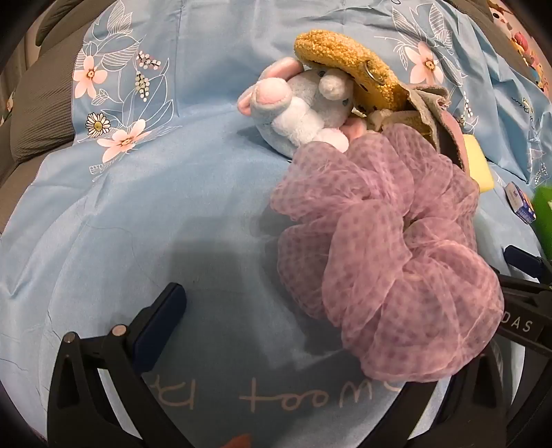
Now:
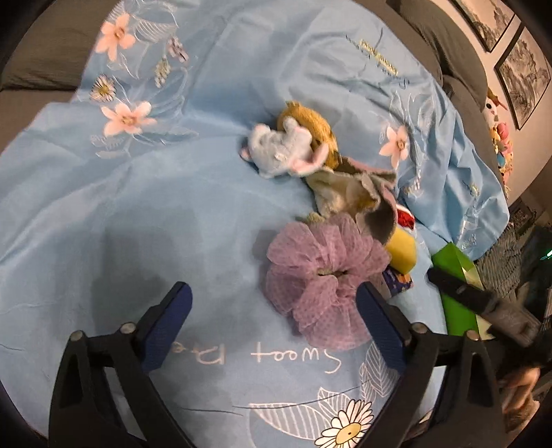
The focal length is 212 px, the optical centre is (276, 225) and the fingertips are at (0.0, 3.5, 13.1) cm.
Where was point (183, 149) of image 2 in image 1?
[166, 142]
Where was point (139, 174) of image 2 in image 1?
[117, 181]
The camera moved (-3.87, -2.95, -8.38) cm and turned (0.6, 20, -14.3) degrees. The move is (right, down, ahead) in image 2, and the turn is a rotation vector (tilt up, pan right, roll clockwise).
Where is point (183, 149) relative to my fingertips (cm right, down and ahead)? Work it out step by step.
Same point in image 1: (166, 142)
Lens distortion: noticeable, but triangulation still works here
Corrected for the turn = (166, 142) rotated by (-0.6, -20, 14.3) degrees = (82, 80)
Disparity in x = 82 - 183 = -101 px
Pixels from centre = 82 - 276 = -194 px
Depth = (focal length · move right - pixels from centre · move ahead) / disparity = (212 · (-3.87) - (-194) · (-8.38)) / (-101) = (-820.44 - 1625.72) / (-101) = -2446.16 / (-101) = 24.2 cm
Right of the camera ≈ -12.0 cm
Down from the camera ≈ -9.9 cm
From the fingertips = (right, down, depth) - fingertips = (-12.0, -9.9, 24.2) - (0.0, 3.5, 13.1) = (-12.0, -13.4, 11.1) cm
Between the fingers? no
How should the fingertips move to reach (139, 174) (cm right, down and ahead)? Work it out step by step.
Same point in image 1: (117, 181)
Lens distortion: too large to triangulate
Depth ≈ 18.4 cm
Right of the camera ≈ -14.3 cm
Down from the camera ≈ -5.3 cm
From the fingertips = (right, down, depth) - fingertips = (-14.3, -5.3, 18.4) - (0.0, 3.5, 13.1) = (-14.3, -8.8, 5.3) cm
Between the fingers? no
